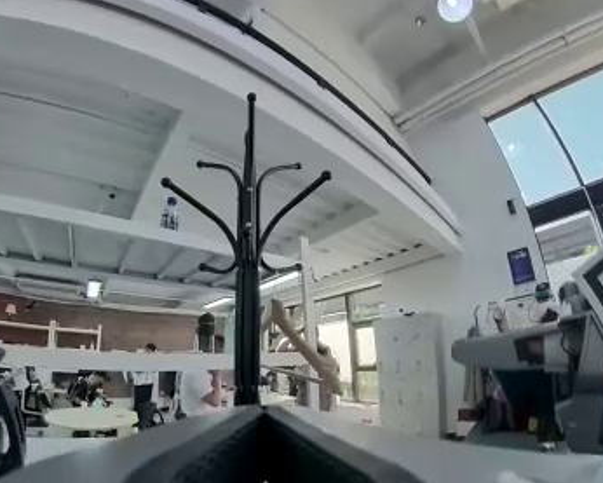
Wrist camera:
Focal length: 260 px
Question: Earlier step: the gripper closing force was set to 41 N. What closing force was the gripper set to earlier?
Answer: 41 N

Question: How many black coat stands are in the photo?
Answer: There is one black coat stand.

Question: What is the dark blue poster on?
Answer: The dark blue poster is on the white wall.

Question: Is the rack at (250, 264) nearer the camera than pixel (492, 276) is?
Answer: yes

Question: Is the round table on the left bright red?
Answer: No, the round table on the left is pale, not bright red.

